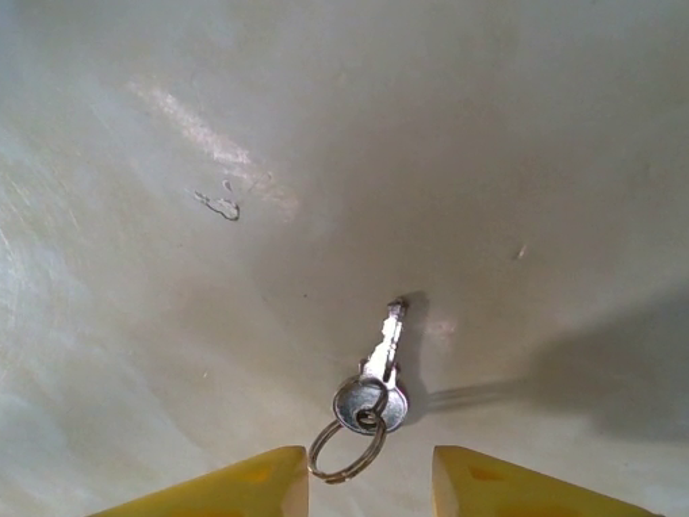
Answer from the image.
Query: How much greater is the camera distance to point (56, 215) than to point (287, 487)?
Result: 0.023 m
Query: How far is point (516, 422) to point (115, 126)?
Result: 0.085 m
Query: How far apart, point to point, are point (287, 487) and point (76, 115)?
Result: 0.067 m
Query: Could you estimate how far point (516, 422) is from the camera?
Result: 0.095 m
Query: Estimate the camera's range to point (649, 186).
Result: 0.072 m
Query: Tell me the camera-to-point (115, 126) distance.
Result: 0.087 m
